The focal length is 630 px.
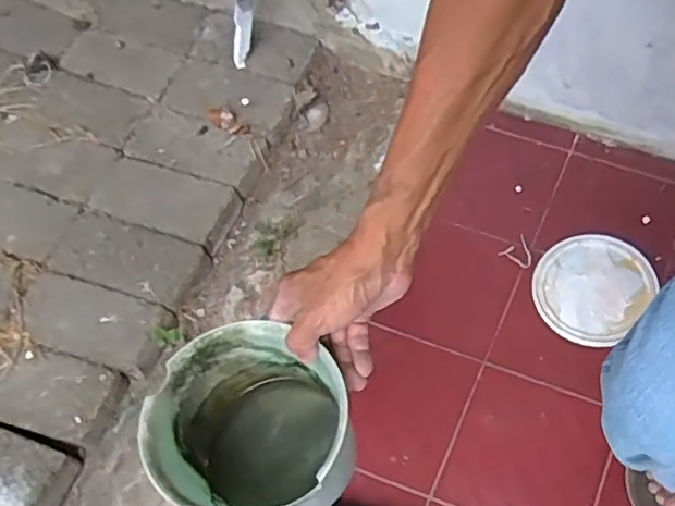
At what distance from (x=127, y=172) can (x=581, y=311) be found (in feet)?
2.434

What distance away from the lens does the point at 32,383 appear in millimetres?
938

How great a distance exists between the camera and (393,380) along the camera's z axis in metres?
0.844

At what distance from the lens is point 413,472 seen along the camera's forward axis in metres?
0.794

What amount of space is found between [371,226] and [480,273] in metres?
0.564

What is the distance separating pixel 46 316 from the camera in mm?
989

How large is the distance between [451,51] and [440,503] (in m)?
0.586

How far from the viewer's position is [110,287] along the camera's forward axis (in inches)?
39.10

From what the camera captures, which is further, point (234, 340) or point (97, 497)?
point (97, 497)

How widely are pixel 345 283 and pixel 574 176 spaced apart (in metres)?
0.716

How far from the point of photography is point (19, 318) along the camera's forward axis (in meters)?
0.995

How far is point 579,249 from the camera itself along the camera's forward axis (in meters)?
0.914

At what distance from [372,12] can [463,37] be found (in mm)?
774

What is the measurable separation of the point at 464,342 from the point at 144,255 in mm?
488

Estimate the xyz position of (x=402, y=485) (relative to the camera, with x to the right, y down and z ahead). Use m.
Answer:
(0.084, 0.303, 0.787)

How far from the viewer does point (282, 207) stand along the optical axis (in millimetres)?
1081

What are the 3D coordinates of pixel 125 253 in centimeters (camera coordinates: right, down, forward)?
(-29.7, 1.0, 101.6)

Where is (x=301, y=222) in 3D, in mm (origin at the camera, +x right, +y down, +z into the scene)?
(-48, -41, 1049)

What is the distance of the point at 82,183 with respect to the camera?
1.116m
